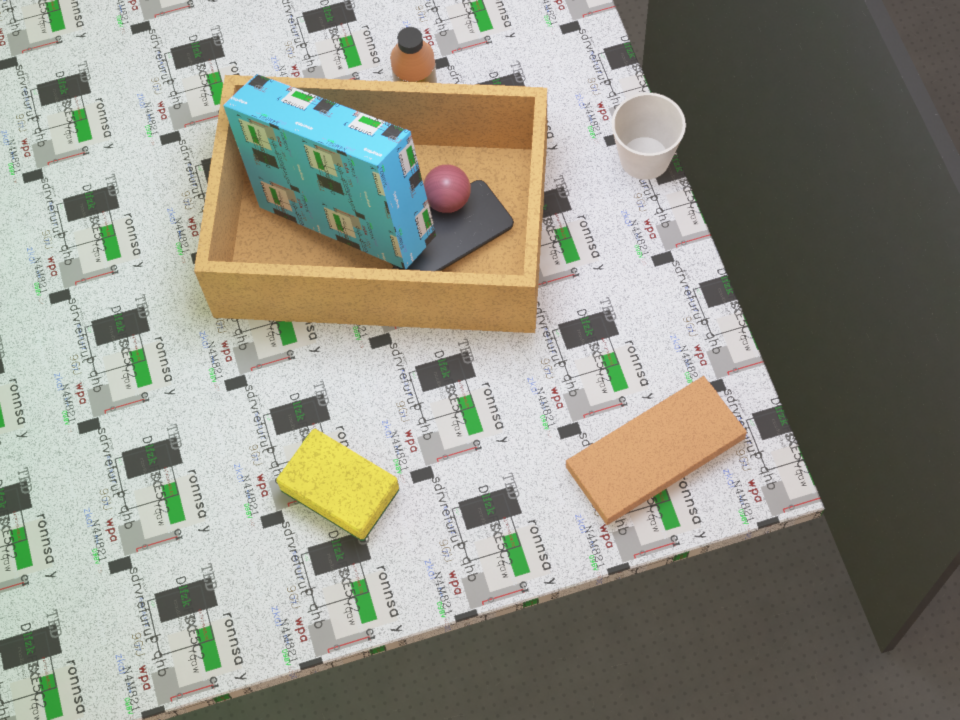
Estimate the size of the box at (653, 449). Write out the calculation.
Real span ≈ 19.1 cm
Edges: (584, 493), (726, 405)
Apparent span = √((726 - 584)² + (493 - 405)²) = 167 px
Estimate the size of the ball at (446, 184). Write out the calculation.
Real span ≈ 5.4 cm
Edges: (442, 165), (453, 211)
Apparent span = √((453 - 442)² + (211 - 165)²) = 47 px
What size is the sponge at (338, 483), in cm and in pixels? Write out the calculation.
Real span ≈ 12.0 cm
Edges: (293, 456), (383, 511)
Apparent span = √((383 - 293)² + (511 - 456)²) = 105 px
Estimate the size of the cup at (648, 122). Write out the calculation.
Real span ≈ 9.9 cm
Edges: (625, 171), (662, 95)
Apparent span = √((662 - 625)² + (171 - 95)²) = 85 px
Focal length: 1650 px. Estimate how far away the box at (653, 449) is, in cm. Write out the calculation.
Distance from the camera = focal length × real span / apparent span = 1650 × 19.1 / 167 = 188.7 cm
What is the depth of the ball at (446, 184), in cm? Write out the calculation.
Distance from the camera = focal length × real span / apparent span = 1650 × 5.4 / 47 = 189.6 cm
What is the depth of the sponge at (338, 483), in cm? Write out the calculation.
Distance from the camera = focal length × real span / apparent span = 1650 × 12.0 / 105 = 188.6 cm
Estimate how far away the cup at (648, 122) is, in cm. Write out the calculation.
Distance from the camera = focal length × real span / apparent span = 1650 × 9.9 / 85 = 192.2 cm
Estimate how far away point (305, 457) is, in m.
1.83
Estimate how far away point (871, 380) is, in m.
2.32
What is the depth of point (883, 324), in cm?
220.8
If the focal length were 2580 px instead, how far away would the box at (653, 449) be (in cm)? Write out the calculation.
Distance from the camera = focal length × real span / apparent span = 2580 × 19.1 / 167 = 295.1 cm
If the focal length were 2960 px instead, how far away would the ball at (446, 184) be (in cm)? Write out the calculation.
Distance from the camera = focal length × real span / apparent span = 2960 × 5.4 / 47 = 340.1 cm
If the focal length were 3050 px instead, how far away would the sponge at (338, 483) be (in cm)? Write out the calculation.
Distance from the camera = focal length × real span / apparent span = 3050 × 12.0 / 105 = 348.6 cm
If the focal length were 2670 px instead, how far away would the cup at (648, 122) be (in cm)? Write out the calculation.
Distance from the camera = focal length × real span / apparent span = 2670 × 9.9 / 85 = 311.0 cm
